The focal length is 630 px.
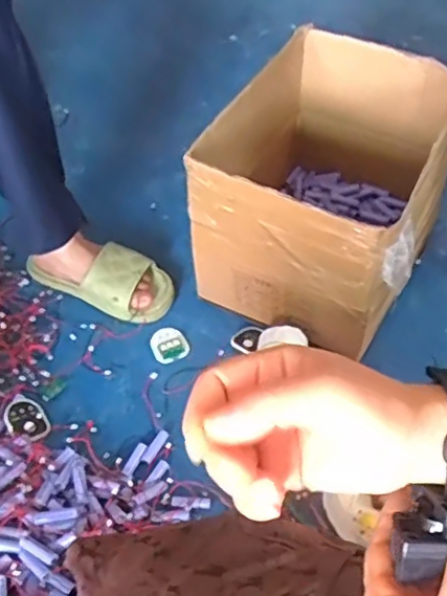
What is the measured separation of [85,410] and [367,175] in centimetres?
62.3

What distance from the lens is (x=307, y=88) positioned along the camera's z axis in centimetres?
105.9

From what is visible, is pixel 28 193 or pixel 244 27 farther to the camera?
pixel 244 27

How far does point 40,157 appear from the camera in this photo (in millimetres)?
812

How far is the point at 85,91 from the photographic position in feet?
4.389

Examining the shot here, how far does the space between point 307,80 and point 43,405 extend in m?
0.634

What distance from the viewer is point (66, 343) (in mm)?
969

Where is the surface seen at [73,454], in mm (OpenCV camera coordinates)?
(-194, 206, 818)

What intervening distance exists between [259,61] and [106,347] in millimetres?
796

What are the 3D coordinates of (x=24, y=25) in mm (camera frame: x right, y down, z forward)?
(-377, -509, 1405)

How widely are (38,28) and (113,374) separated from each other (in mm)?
806

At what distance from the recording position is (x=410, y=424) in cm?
27.3

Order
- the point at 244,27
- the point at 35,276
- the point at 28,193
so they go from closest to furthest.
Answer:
the point at 28,193
the point at 35,276
the point at 244,27

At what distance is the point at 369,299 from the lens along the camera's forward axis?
2.639 ft

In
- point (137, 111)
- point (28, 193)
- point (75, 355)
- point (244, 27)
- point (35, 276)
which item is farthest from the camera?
point (244, 27)

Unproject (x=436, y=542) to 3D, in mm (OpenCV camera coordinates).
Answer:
(104, 118, 281)

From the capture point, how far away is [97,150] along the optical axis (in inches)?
48.73

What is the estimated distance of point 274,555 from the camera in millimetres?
418

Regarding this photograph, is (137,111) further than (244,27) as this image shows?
No

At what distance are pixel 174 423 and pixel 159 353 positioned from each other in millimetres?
124

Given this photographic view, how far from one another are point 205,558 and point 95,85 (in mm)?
1115

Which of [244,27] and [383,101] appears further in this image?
[244,27]

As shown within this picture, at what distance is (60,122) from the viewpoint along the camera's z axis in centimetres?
129.5
